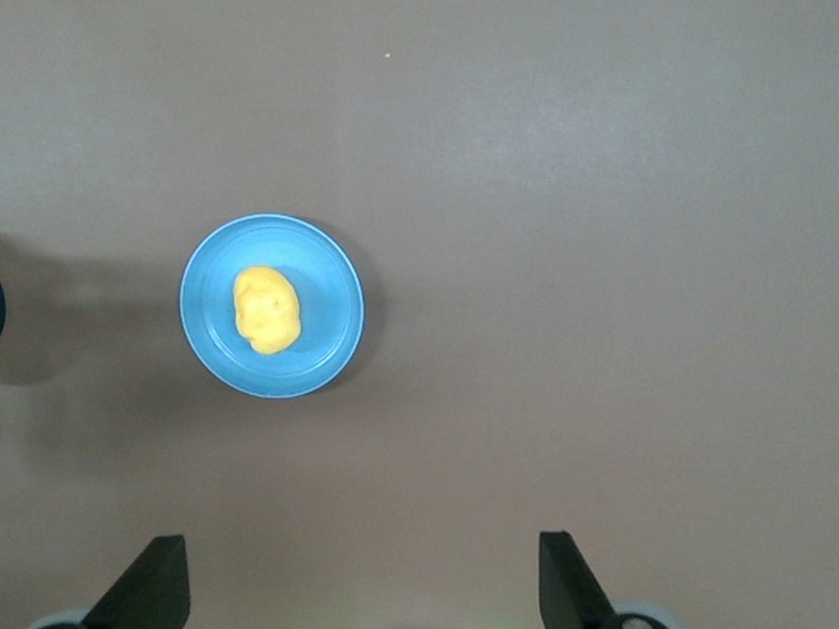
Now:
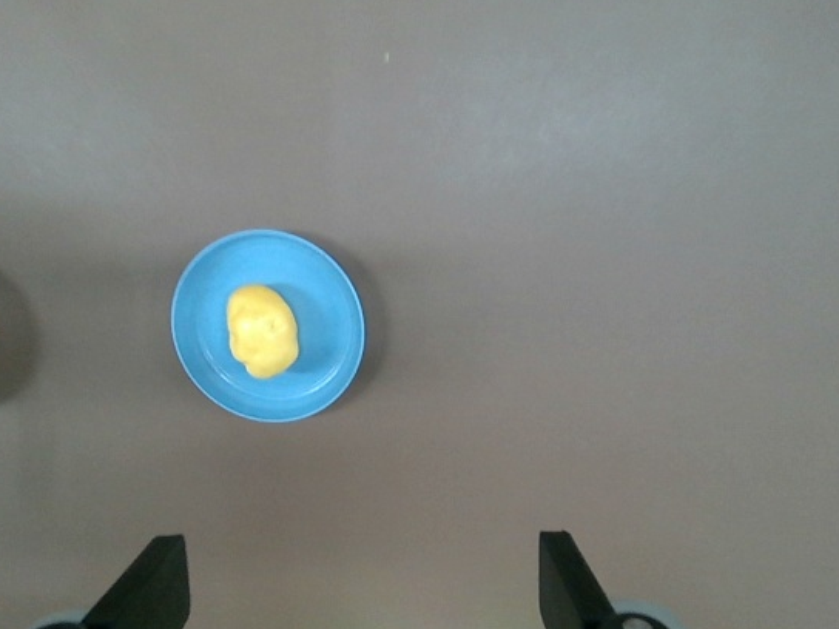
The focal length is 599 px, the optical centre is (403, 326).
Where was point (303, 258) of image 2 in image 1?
[306, 241]
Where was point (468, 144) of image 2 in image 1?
[462, 136]
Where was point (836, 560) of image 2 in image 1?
[805, 533]
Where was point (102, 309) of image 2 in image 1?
[112, 289]
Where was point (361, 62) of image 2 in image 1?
[364, 59]
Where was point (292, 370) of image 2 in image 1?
[294, 348]
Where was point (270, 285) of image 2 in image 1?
[275, 267]
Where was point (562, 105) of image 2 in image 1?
[549, 102]
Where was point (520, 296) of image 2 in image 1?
[510, 280]
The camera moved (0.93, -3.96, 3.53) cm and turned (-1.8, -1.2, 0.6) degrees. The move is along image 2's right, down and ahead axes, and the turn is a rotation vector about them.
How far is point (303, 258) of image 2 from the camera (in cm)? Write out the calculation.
In image 1: (306, 241)
Lens distortion: small
Corrected for the turn = (306, 241) rotated by (1.8, 1.2, -0.6) degrees = (317, 223)
Shift in y = 223 - 258 = -35 px
Pixels from centre = 223 - 326 = -103 px
Depth = (focal length · move down - pixels from centre · move ahead) / shift = (599 · (-3.96) - (-103) · 3.53) / (-35) = (-2372.04 - (-363.59)) / (-35) = -2008.45 / (-35) = 57.4 cm
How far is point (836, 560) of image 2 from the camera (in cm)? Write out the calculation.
In image 1: (805, 533)
Lens distortion: small
Corrected for the turn = (805, 533) rotated by (1.8, 1.2, -0.6) degrees = (821, 511)
Shift in y = 511 - 560 = -49 px
Pixels from centre = 511 - 326 = 185 px
Depth = (focal length · move down - pixels from centre · move ahead) / shift = (599 · (-3.96) - 185 · 3.53) / (-49) = (-2372.04 - 653.05) / (-49) = -3025.09 / (-49) = 61.7 cm
